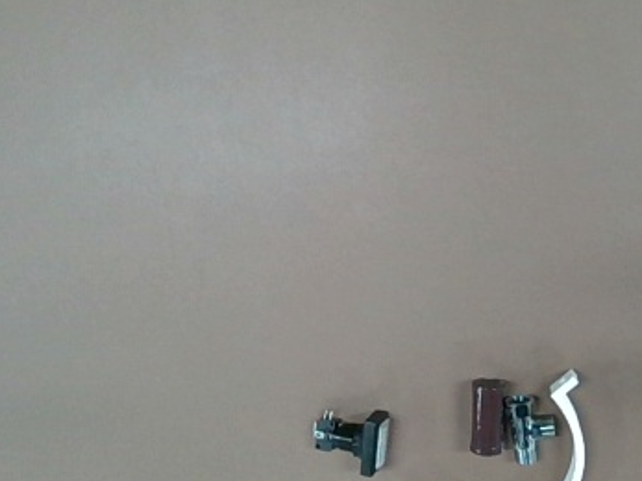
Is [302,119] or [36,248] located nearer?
[302,119]

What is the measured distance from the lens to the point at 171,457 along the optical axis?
2.225 feet

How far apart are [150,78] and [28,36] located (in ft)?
0.376

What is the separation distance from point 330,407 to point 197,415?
12.4cm

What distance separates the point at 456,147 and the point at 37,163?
1.215 ft

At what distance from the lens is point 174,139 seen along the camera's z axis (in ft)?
2.135

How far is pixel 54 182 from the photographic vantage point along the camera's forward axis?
67.8 centimetres

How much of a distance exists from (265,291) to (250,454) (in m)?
0.152

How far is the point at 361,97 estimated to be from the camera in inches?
24.10

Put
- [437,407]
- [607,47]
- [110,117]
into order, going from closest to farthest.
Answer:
[607,47], [437,407], [110,117]

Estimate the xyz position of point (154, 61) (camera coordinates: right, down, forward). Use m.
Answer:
(-0.140, -0.152, 0.648)

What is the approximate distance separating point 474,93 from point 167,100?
0.866ft

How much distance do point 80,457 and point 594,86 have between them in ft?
1.872

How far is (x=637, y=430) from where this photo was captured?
1.915 ft

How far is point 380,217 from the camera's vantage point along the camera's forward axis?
2.026 feet

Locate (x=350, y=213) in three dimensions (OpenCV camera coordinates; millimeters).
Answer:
(27, -23, 623)

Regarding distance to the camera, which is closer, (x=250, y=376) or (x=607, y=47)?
(x=607, y=47)

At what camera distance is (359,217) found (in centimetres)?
62.1

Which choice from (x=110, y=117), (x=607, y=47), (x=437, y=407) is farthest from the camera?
(x=110, y=117)

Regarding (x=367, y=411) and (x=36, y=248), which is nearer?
(x=367, y=411)

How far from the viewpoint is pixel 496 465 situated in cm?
61.3

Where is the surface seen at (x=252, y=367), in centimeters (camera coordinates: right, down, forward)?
(-6.0, 11.4, 65.4)

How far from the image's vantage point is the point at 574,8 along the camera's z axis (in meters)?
0.568
